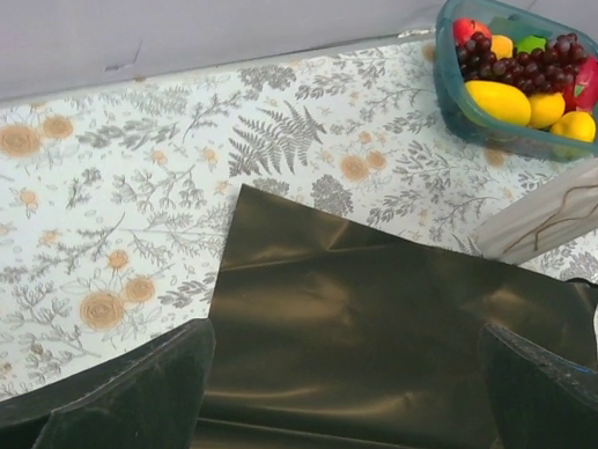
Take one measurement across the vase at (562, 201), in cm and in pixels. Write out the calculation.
Real span ~ 7.4 cm
Opposite edges: (552, 180), (579, 235)
Span in the image = sqrt((579 - 552)**2 + (235 - 180)**2) = 61 px
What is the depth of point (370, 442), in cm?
51.7
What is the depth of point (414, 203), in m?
0.651
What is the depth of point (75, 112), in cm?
50.2
